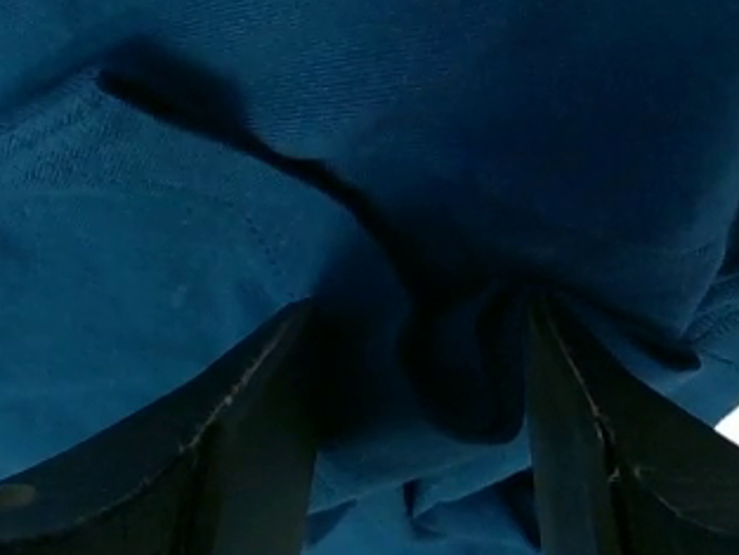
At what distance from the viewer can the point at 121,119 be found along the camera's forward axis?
0.443ft

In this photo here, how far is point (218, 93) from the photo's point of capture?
134mm

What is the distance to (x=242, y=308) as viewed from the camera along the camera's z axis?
0.541 feet

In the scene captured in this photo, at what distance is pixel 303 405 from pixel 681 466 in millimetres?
61

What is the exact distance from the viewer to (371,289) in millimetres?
146

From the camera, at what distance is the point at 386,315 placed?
0.147 metres

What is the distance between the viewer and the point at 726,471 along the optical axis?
0.261 ft

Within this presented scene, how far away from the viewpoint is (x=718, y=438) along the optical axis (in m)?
0.090

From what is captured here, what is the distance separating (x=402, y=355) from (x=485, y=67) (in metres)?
0.049

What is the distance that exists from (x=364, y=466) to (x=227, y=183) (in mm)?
50

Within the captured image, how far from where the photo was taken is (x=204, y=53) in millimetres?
130

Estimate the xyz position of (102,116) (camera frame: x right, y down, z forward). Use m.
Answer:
(-0.038, -0.023, 0.135)

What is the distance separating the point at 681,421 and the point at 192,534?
0.048 m

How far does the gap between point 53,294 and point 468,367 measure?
0.244 ft

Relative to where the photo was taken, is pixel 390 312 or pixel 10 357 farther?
pixel 10 357

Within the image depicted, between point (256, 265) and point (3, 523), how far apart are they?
9.0 cm

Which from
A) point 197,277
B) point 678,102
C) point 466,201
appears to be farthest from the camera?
point 197,277

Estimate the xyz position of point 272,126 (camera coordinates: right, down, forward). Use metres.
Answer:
(-0.014, -0.022, 0.134)

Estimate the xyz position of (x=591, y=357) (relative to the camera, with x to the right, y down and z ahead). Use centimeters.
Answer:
(2.7, 1.0, 11.5)

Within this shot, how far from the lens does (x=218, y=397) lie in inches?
4.13

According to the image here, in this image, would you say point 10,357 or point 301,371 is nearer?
point 301,371

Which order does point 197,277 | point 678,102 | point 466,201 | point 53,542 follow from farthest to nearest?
point 197,277, point 466,201, point 678,102, point 53,542
